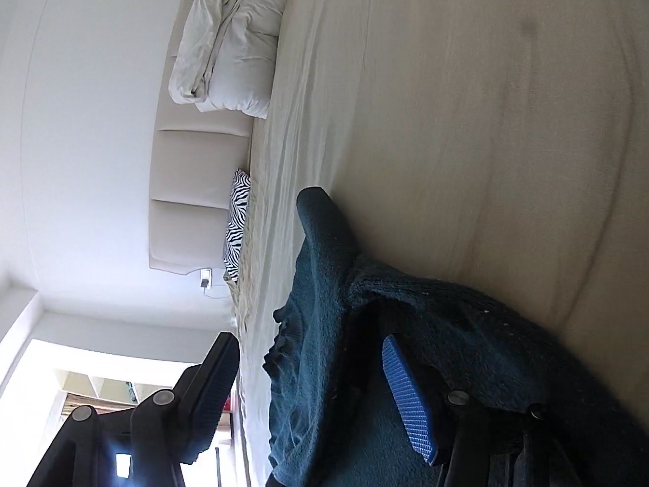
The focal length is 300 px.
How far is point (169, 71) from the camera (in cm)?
135.0
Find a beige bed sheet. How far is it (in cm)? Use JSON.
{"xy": [499, 119], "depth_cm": 10.4}
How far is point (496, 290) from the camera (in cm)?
10.9
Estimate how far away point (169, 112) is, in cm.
145.6
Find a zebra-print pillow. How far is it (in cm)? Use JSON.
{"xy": [241, 182], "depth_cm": 148.3}
